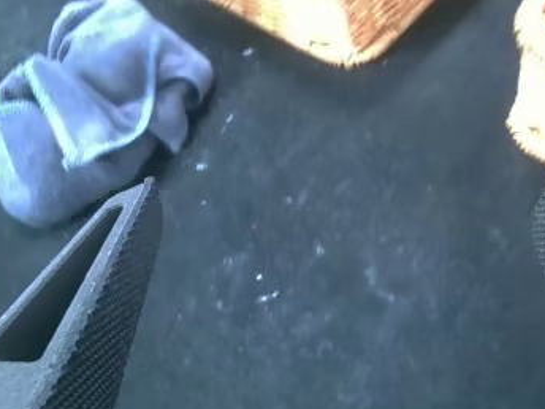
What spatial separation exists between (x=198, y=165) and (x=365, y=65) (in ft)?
0.394

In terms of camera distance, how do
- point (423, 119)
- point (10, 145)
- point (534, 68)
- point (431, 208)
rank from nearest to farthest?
1. point (534, 68)
2. point (431, 208)
3. point (423, 119)
4. point (10, 145)

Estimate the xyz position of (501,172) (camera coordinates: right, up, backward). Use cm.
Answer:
(11.5, 1.6, -25.1)

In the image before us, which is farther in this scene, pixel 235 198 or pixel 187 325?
pixel 235 198

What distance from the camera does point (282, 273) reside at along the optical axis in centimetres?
26.5

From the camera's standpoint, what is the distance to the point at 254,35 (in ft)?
1.207

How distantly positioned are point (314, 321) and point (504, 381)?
3.47 inches

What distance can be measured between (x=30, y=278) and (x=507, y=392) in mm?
275

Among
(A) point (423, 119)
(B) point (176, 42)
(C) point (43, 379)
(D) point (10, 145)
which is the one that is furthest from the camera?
(B) point (176, 42)

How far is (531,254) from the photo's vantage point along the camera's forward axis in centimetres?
22.5

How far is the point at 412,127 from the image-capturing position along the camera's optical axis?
0.929ft

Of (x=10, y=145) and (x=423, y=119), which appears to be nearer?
(x=423, y=119)

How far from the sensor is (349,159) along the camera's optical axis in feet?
0.941

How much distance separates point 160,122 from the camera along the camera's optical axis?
0.327 m

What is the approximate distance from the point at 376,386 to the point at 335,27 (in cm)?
20.1

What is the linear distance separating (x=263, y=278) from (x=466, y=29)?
0.629 feet

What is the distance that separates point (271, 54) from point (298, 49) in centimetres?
1.9

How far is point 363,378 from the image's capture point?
8.81 inches

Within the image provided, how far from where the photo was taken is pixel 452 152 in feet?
0.874

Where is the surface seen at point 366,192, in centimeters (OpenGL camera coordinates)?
(5.1, 0.6, -27.2)

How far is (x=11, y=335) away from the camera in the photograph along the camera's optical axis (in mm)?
82

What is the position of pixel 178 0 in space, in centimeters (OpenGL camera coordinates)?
(-7.4, 16.2, -42.2)

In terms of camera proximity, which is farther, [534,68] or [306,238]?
[306,238]
